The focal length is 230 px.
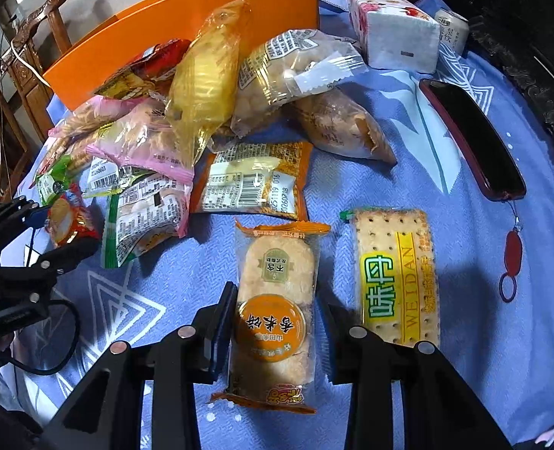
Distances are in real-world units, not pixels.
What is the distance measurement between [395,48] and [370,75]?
5.1cm

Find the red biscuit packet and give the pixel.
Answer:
(67, 221)

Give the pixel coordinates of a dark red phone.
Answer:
[469, 137]

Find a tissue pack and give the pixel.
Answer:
(394, 30)

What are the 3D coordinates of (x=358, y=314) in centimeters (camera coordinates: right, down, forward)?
(4.1, 4.5, 10.8)

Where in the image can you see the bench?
(481, 350)

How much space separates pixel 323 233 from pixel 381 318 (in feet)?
0.18

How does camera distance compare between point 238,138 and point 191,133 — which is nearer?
point 191,133

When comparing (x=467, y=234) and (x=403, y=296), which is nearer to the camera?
(x=403, y=296)

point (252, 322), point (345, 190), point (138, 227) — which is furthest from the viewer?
point (345, 190)

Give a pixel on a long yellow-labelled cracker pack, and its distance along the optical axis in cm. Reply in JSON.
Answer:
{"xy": [396, 274], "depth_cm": 10.9}

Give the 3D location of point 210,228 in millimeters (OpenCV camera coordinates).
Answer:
(-43, 2, 149)

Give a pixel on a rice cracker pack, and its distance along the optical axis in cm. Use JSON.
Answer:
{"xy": [275, 304], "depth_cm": 9.7}

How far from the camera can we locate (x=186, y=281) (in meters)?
0.14

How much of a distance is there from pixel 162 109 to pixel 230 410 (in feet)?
0.69

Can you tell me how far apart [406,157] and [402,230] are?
2.80 inches

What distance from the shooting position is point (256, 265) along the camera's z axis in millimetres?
109

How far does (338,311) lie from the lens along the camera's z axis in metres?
0.09

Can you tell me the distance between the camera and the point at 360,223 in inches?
4.89

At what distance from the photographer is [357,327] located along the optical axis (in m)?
0.07

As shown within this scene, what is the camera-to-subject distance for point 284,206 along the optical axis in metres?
0.14

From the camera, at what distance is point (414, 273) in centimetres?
10.9

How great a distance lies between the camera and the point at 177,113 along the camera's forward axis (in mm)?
99
